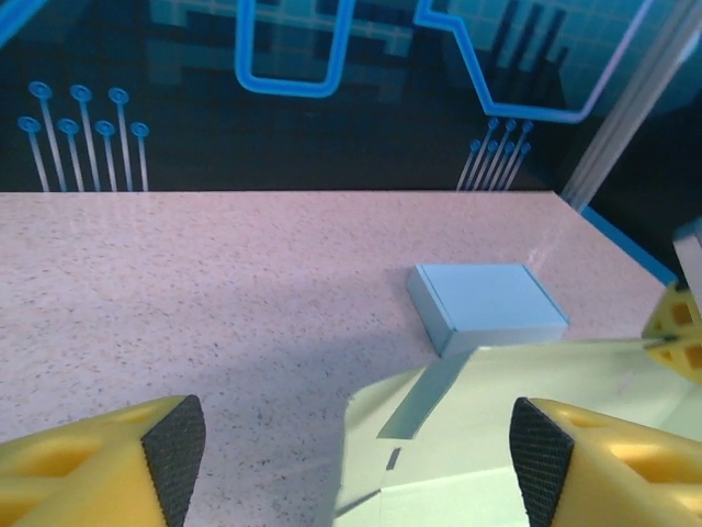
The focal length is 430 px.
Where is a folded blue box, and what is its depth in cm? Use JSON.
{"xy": [488, 307], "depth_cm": 46.1}
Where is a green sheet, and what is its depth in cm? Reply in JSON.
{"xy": [494, 439], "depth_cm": 24.9}
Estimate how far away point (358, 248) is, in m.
0.563
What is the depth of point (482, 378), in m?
0.196
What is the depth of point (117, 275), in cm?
44.0
